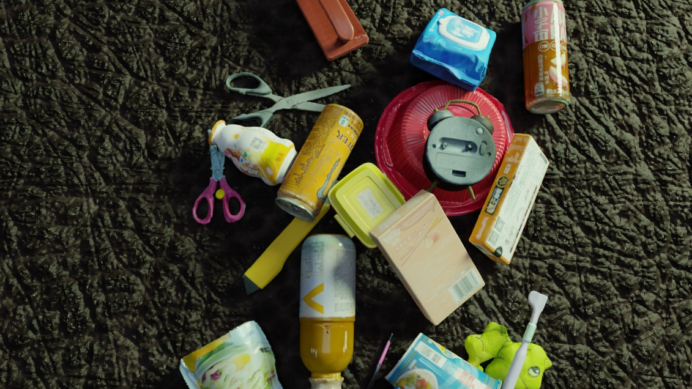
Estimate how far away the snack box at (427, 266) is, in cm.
67.6
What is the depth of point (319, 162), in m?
0.682
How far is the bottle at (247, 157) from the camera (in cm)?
71.5
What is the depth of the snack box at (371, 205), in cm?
69.9
